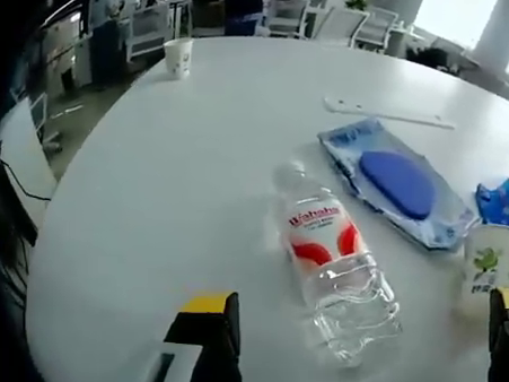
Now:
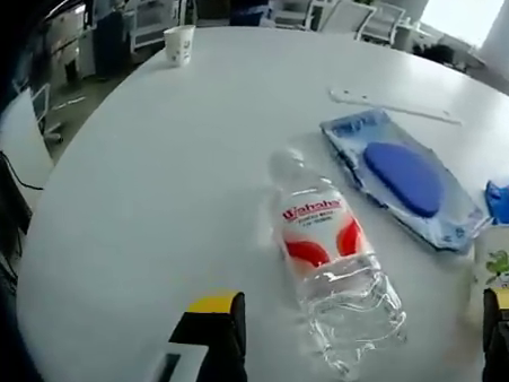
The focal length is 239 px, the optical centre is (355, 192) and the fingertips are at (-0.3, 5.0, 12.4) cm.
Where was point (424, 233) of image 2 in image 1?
[417, 234]
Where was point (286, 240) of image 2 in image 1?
[293, 243]
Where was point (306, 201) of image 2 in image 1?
[309, 209]
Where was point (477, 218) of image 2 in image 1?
[468, 219]
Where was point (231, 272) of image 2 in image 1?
[235, 276]
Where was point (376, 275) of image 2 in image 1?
[372, 271]
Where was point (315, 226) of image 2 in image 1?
[318, 230]
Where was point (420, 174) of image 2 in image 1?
[413, 179]
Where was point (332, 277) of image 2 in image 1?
[333, 274]
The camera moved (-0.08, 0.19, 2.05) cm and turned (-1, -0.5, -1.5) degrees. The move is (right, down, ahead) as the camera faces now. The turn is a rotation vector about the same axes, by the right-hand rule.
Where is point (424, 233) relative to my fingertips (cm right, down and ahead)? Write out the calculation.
Match in image 1: (417, 234)
Lens distortion: small
With the camera's turn undone = (417, 234) rotated by (1, 0.5, 1.5) degrees = (418, 231)
Parallax in x = 418 − 424 = -6 px, too small to triangulate
Depth by eye ≈ 21.5 cm
Right of the camera ≈ 6.5 cm
Down from the camera ≈ 3.8 cm
From the fingertips = (right, down, depth) − fingertips = (6.5, 3.8, 21.5) − (-0.3, 5.0, 12.4) = (6.8, -1.2, 9.1) cm
Between the fingers? no
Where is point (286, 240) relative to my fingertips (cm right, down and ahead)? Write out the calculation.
Match in image 1: (293, 243)
Lens distortion: small
With the camera's turn undone = (293, 243) rotated by (1, 0.5, 1.5) degrees = (294, 237)
Parallax in x = 294 − 286 = 8 px, too small to triangulate
Depth by eye ≈ 13.4 cm
Right of the camera ≈ -4.1 cm
Down from the camera ≈ 2.8 cm
From the fingertips = (right, down, depth) − fingertips = (-4.1, 2.8, 13.4) − (-0.3, 5.0, 12.4) = (-3.8, -2.2, 1.0) cm
Between the fingers? no
